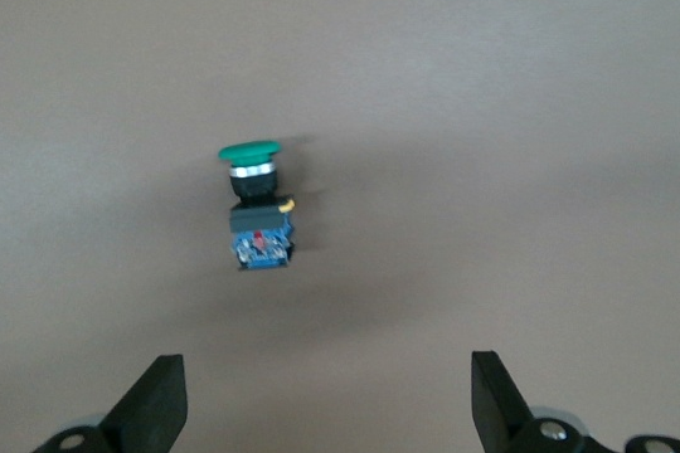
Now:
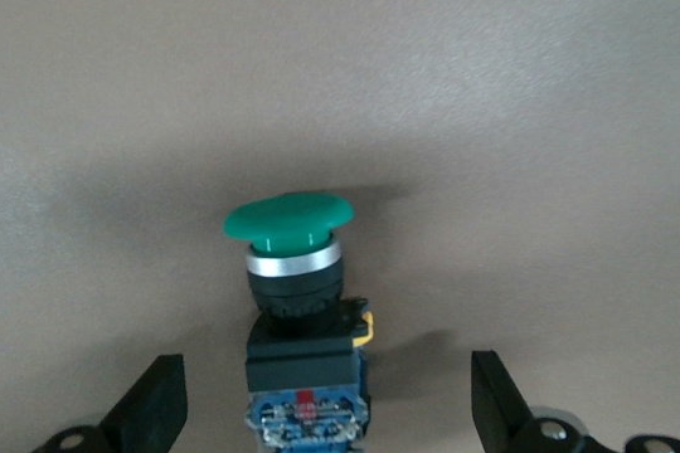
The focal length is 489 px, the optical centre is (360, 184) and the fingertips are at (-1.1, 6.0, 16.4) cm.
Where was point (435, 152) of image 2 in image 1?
[327, 121]
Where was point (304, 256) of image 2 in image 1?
[256, 166]
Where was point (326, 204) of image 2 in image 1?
[269, 144]
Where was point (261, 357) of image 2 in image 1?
[237, 216]
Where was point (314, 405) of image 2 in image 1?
[262, 239]
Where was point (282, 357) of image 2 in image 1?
[248, 216]
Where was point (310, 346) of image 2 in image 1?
[261, 210]
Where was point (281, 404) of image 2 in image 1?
[246, 238]
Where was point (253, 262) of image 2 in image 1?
[231, 170]
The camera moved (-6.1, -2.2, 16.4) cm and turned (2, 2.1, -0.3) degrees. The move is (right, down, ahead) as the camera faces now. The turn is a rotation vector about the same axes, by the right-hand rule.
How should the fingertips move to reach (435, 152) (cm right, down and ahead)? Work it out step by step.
In image 1: (327, 121)
Lens distortion: small
Without the rotation = (327, 121) rotated by (-2, -2.1, 0.3) degrees = (309, 138)
Disparity in x = 309 - 435 = -126 px
Pixels from centre = 309 - 360 = -51 px
Depth = (focal length * move right - pixels from centre * move ahead) / disparity = (489 * (-6.1) - (-51) * 16.4) / (-126) = (-2982.9 - (-836.4)) / (-126) = -2146.5 / (-126) = 17.0 cm
Right of the camera = (x - centre x) * depth / focal length = (435 - 360) * 17.0 / 489 = 2.6 cm
Down from the camera = (y - centre y) * depth / focal length = (152 - 184) * 17.0 / 489 = -1.1 cm
Offset = (right, down, depth) - fingertips = (2.6, -1.1, 17.0) - (-1.1, 6.0, 16.4) = (3.7, -7.1, 0.6) cm
If I closed now, would that point be between the fingertips? no
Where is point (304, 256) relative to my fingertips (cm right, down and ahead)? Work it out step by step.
In image 1: (256, 166)
Lens distortion: small
Without the rotation = (256, 166) rotated by (-2, -2.1, 0.3) degrees = (237, 182)
Disparity in y = 182 - 256 = -74 px
Pixels from centre = 182 - 184 = -2 px
Depth = (focal length * move down - pixels from centre * move ahead) / disparity = (489 * (-2.2) - (-2) * 16.4) / (-74) = (-1075.8 - (-32.8)) / (-74) = -1043 / (-74) = 14.1 cm
Right of the camera = (x - centre x) * depth / focal length = (304 - 360) * 14.1 / 489 = -1.6 cm
Down from the camera = (y - centre y) * depth / focal length = (256 - 184) * 14.1 / 489 = 2.1 cm
Offset = (right, down, depth) - fingertips = (-1.6, 2.1, 14.1) - (-1.1, 6.0, 16.4) = (-0.5, -3.9, -2.3) cm
If I closed now, would that point be between the fingertips? no
